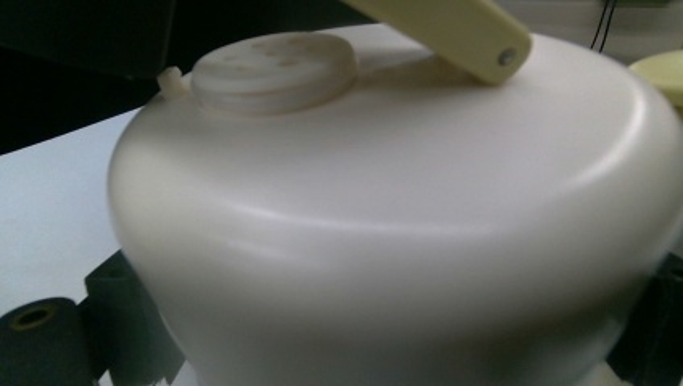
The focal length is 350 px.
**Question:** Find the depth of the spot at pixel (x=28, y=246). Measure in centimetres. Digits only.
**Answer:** 20.8

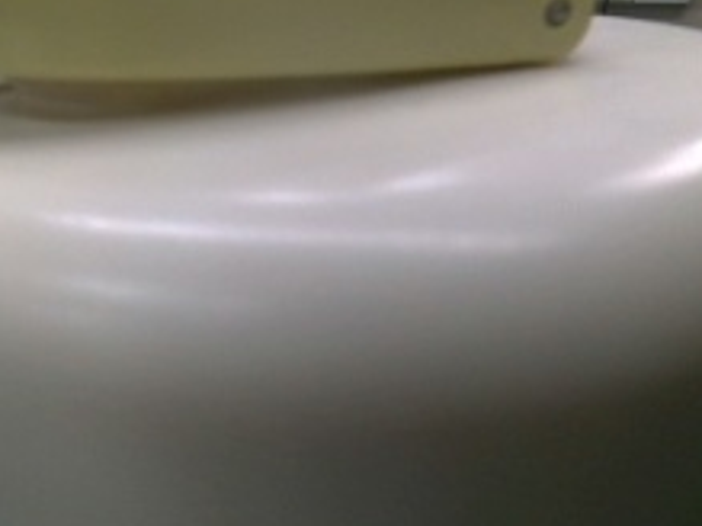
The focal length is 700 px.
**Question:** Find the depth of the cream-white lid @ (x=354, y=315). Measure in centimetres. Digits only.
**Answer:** 4.4

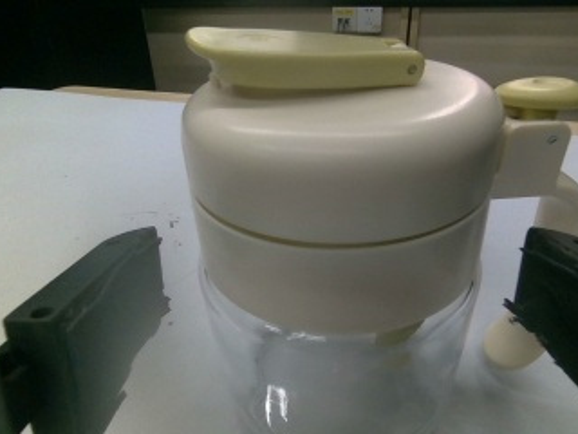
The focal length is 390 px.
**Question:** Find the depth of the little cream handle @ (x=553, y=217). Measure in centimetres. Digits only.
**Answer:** 10.1

